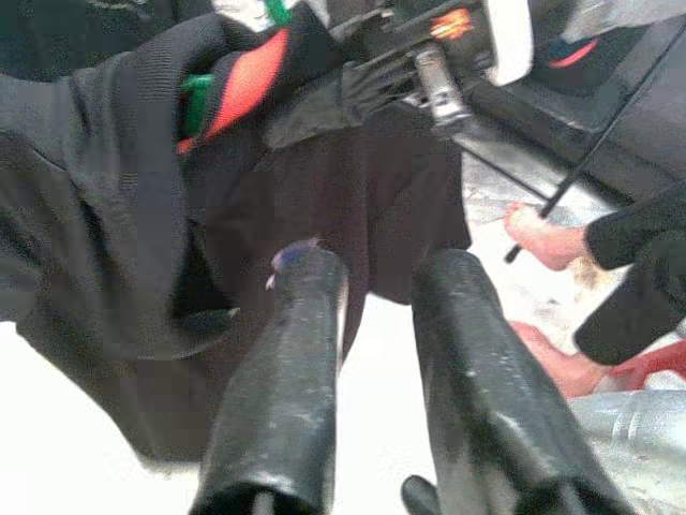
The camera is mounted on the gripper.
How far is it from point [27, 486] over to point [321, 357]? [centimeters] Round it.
89 cm

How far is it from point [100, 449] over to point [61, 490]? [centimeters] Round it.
8 cm

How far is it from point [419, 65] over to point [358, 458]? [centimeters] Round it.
75 cm

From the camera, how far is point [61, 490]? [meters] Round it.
0.70 m

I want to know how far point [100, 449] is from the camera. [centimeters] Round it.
74 cm

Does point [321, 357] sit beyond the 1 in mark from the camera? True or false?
true

